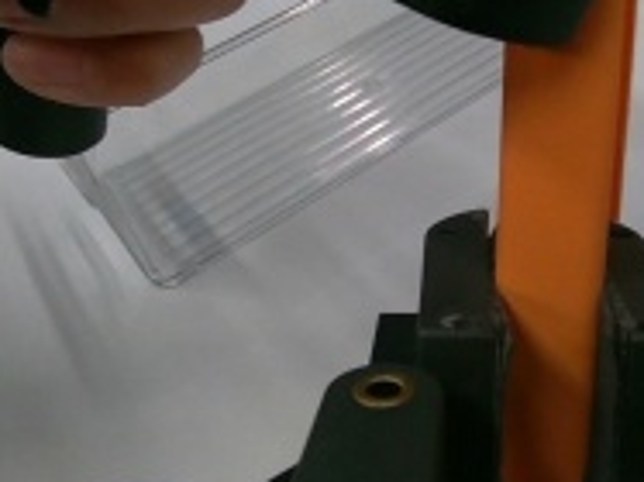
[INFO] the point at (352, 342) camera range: 0.239 m
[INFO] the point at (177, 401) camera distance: 0.245 m
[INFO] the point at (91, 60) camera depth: 0.159 m
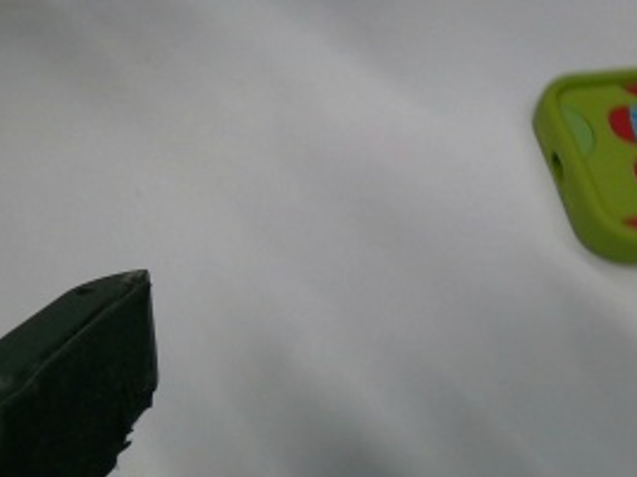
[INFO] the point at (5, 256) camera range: 0.180 m
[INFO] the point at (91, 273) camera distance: 0.172 m
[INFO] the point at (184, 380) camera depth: 0.148 m
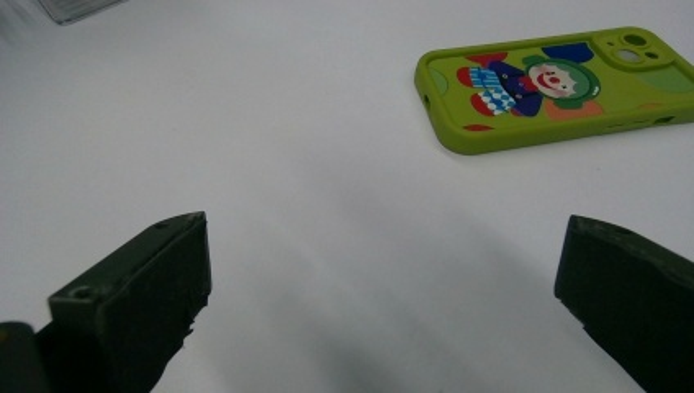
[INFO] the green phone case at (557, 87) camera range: 0.195 m
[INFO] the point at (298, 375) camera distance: 0.127 m
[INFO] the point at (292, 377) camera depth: 0.127 m
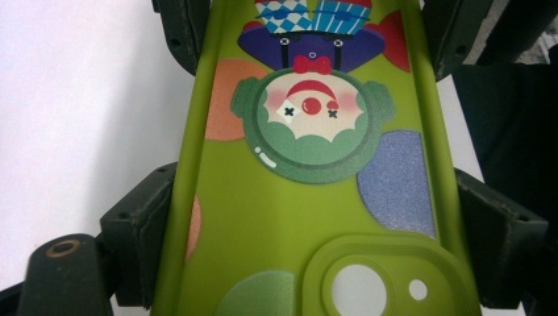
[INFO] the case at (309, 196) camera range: 0.070 m
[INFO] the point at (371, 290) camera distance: 0.061 m
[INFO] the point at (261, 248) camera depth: 0.066 m
